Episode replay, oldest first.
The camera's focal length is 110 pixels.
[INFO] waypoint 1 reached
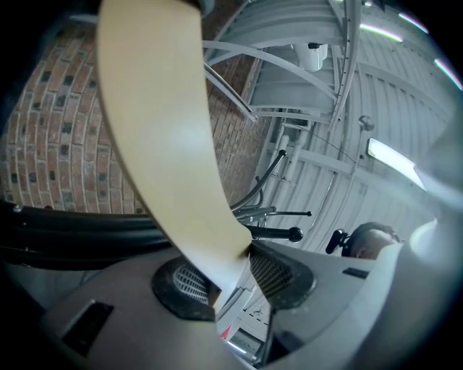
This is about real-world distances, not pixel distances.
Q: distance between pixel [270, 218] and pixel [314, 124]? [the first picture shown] 155.7 centimeters
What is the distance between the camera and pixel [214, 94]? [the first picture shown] 58.1 centimeters
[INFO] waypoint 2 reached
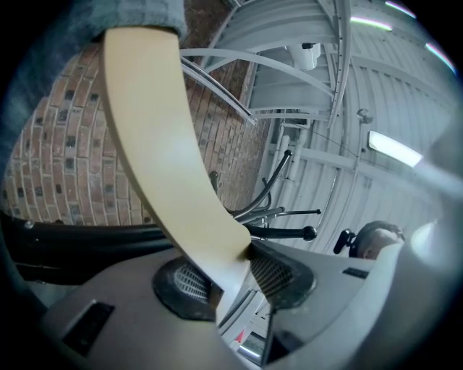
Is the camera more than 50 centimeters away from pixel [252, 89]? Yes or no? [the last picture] Yes
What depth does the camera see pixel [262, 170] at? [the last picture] 149.6 centimeters
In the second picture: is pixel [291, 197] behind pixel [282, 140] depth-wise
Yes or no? Yes
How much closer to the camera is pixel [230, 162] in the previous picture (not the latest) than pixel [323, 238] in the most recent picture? 27.6 centimeters
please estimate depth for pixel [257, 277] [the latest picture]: 8.5 centimeters
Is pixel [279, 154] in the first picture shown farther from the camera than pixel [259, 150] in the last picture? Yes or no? No
